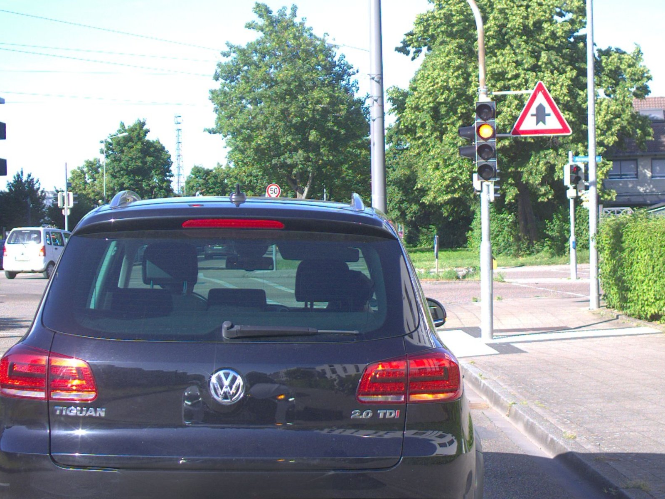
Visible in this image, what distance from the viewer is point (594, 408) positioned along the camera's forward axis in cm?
1166

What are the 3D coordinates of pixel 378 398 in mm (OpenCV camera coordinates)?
(150, 490, 4714)

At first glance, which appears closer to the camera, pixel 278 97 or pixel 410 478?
pixel 410 478

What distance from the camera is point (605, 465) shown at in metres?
8.89

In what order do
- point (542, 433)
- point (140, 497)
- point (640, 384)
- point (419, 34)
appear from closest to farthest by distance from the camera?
point (140, 497)
point (542, 433)
point (640, 384)
point (419, 34)

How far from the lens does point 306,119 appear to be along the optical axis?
66.9 metres

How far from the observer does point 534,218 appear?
170 ft

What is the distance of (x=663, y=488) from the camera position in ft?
26.1

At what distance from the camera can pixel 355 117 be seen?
6714cm

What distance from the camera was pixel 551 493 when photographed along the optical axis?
339 inches

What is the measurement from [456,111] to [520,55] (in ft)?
13.0

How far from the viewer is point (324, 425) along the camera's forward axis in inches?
184

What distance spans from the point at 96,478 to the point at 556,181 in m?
45.3

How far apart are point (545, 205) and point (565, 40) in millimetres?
6644

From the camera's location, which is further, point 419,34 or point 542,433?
point 419,34

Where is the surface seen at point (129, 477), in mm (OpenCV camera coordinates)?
(-656, 731, 4603)

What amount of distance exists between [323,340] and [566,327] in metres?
17.3

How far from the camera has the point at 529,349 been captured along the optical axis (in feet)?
59.6

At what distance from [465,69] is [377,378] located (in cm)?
4516

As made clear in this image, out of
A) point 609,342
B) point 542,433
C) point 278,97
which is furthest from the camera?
point 278,97

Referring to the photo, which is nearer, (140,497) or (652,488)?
(140,497)

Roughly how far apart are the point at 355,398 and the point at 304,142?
63.4m

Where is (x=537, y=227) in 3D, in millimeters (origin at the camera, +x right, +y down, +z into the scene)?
(7442, -792, 51854)
